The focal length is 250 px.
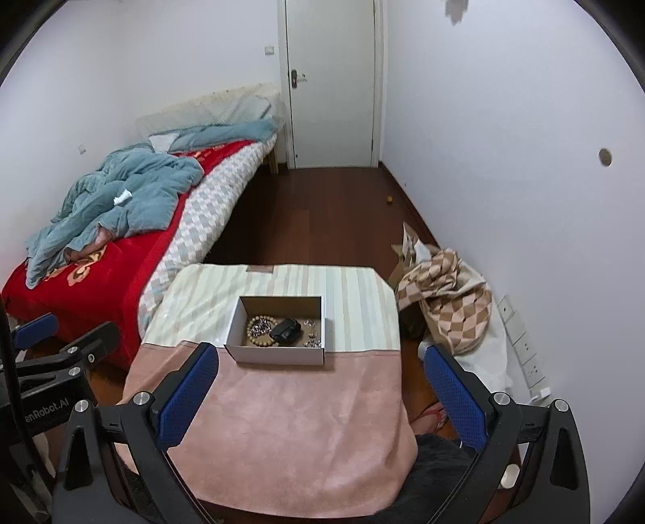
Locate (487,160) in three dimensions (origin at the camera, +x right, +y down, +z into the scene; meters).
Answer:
(0.658, -0.448, 0.747)

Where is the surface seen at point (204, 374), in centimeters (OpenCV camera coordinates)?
(-5.1, 4.5, 9.5)

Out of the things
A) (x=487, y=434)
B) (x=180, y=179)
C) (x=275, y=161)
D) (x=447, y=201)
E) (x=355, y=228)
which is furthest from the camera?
(x=275, y=161)

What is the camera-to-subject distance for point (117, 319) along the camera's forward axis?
1.656 feet

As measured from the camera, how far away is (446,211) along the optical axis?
46.42 inches

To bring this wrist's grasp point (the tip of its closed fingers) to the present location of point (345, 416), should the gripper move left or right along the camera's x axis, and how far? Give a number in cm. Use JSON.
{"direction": "right", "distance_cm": 4.2}

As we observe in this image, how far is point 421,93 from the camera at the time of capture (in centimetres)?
115.6

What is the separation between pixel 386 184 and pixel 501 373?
1.854 m

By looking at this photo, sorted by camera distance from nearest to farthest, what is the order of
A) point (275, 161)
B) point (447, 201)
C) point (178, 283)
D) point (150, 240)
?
point (178, 283) < point (150, 240) < point (447, 201) < point (275, 161)

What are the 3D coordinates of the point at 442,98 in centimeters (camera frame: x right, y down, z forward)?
(63.7, -92.0, 94.4)

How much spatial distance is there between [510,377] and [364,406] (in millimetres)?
656

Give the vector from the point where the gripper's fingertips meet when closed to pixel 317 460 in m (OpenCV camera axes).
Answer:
(-0.006, 0.270, 0.194)

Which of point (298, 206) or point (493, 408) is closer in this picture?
point (493, 408)

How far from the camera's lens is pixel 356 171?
7.569 feet

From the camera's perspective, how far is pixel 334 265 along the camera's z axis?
134.4 centimetres

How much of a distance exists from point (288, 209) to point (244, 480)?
169.9cm

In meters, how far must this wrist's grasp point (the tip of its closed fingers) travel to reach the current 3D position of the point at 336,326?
0.402

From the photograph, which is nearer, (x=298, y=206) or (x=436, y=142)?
(x=436, y=142)

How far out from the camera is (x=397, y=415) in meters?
0.378

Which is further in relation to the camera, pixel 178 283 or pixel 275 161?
pixel 275 161

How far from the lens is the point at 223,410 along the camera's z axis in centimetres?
38.5

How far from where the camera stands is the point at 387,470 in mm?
302

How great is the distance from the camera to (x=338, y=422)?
374 millimetres

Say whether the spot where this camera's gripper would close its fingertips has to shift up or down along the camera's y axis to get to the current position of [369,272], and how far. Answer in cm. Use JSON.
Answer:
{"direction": "up", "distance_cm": 3.9}

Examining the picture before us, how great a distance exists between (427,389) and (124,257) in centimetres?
117.2

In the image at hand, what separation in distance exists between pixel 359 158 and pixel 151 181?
200.7cm

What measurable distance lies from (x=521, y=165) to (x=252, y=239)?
1.459 metres
